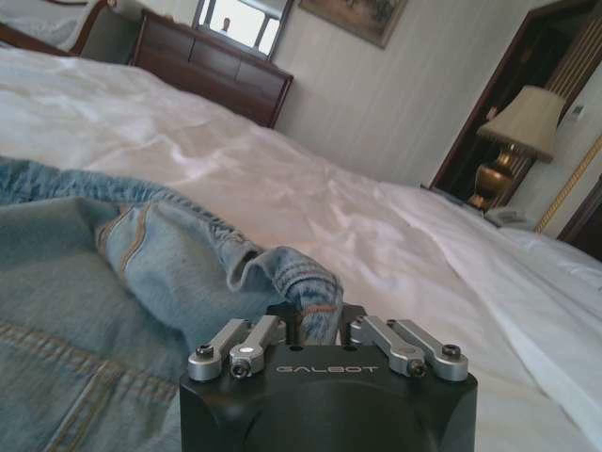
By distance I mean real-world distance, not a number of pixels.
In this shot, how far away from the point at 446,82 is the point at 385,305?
3.292 metres

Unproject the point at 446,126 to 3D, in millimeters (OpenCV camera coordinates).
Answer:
(1365, -919, 3336)

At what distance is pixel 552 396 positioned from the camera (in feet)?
1.318

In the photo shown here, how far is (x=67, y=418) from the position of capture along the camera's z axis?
7.37 inches

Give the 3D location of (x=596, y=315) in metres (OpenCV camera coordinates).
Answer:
(0.488, 0.144, 0.592)

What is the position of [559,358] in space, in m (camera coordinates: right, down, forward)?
(0.318, 0.158, 0.440)

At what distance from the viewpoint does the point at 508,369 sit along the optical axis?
16.83 inches

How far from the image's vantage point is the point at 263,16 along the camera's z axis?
3.014 metres

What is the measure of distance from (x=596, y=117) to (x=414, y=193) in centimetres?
144.5

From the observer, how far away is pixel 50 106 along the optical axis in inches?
23.29

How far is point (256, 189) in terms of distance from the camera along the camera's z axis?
624 mm

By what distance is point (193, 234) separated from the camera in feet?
0.958

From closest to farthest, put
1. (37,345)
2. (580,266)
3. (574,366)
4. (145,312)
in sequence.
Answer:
(37,345), (145,312), (574,366), (580,266)

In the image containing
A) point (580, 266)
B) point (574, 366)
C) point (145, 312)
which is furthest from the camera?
point (580, 266)

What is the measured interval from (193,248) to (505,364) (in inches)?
15.54

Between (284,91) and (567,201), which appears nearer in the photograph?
(567,201)

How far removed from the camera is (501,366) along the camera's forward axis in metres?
0.429

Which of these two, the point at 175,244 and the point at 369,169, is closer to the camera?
the point at 175,244

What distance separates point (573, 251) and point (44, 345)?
1.700m

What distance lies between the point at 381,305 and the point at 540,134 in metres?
2.004

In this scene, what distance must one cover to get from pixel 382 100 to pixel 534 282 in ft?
9.556

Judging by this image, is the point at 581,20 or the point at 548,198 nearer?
the point at 548,198

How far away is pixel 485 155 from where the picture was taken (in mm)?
3227
